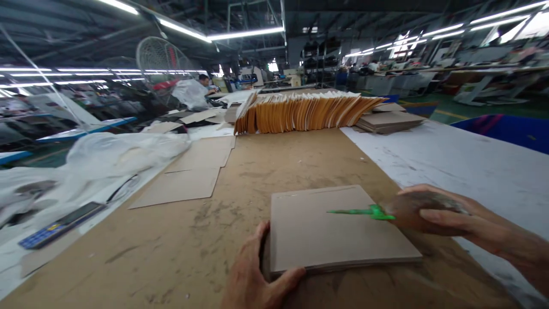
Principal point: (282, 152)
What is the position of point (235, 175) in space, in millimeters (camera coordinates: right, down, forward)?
(-153, 100, 439)

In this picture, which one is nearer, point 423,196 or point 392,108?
point 423,196

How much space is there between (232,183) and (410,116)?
0.85 m

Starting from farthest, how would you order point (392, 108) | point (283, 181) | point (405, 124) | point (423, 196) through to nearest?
point (392, 108) > point (405, 124) > point (283, 181) > point (423, 196)

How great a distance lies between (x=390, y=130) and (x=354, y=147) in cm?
20.7

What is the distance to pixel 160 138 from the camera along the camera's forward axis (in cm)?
59.2

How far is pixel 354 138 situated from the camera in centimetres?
58.7

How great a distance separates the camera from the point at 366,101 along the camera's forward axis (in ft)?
1.94

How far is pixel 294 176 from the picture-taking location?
40.9cm

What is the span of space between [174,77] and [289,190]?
184.5 centimetres

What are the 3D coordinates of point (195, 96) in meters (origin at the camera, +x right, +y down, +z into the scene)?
(-0.735, -0.628, 1.134)

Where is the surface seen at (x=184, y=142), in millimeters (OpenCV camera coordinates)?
(-497, -71, 676)

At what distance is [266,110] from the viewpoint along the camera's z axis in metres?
0.61

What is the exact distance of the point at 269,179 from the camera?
1.338 ft

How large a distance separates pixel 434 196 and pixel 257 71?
4480 mm

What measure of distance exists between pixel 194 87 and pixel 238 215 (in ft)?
4.50

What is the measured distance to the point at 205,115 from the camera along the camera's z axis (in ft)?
3.40

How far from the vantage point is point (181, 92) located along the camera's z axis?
106.9 centimetres

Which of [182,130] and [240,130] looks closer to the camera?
[240,130]

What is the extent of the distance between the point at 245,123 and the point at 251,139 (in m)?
0.11

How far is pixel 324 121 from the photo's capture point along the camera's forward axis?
0.67 m

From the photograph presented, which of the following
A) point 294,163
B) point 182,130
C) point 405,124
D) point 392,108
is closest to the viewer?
point 294,163

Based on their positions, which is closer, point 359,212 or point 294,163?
point 359,212
